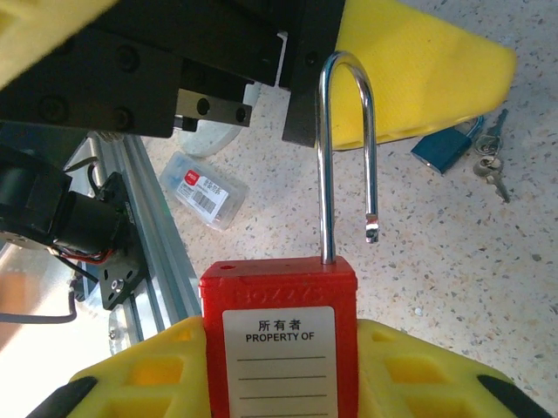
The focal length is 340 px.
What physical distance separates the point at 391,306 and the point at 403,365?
0.447 feet

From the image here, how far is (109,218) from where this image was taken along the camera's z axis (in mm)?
387

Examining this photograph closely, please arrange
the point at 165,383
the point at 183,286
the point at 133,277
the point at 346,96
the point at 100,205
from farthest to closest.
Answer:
the point at 100,205 > the point at 133,277 > the point at 183,286 > the point at 346,96 > the point at 165,383

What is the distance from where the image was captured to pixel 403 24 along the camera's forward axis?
0.10m

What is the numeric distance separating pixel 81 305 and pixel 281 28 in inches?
16.77

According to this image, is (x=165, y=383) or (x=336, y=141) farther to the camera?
(x=336, y=141)

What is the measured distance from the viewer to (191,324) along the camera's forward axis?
0.259 ft

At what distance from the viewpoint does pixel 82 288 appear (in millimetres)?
434

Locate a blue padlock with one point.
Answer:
(444,146)

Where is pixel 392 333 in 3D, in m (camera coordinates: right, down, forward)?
(0.025, 0.027, 0.076)

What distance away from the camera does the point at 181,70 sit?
0.379 feet

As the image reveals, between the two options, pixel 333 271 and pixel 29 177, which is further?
pixel 29 177

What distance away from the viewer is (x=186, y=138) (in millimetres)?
385

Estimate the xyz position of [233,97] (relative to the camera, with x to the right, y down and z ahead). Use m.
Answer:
(-0.019, -0.046, 0.135)

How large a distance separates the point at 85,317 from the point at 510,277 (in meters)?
0.43

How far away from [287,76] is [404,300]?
0.14 meters

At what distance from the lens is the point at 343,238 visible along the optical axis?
231mm

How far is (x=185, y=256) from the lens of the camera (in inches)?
12.96
